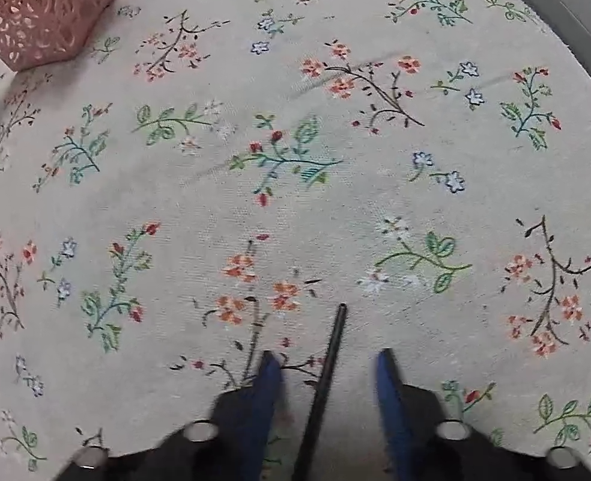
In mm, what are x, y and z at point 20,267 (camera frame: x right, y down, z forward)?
(-139, 10, 148)

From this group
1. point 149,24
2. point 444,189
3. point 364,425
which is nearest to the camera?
point 364,425

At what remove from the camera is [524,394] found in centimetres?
11.0

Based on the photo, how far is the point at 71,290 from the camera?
0.464 ft

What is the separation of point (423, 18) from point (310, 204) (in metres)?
0.123

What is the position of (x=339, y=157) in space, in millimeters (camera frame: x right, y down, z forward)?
(17, -33, 144)

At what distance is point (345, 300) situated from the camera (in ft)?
0.421

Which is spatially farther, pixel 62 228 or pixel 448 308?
pixel 62 228

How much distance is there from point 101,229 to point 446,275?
0.143 metres

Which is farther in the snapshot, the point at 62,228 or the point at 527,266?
the point at 62,228

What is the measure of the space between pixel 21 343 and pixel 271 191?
140 mm

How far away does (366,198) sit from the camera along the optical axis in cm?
13.8

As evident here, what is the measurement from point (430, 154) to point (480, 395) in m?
0.096

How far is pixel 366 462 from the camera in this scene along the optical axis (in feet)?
0.365

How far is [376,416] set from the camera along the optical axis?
0.380 ft

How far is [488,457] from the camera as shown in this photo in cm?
6.2

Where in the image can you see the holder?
(35, 11)

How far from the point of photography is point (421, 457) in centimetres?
6.8
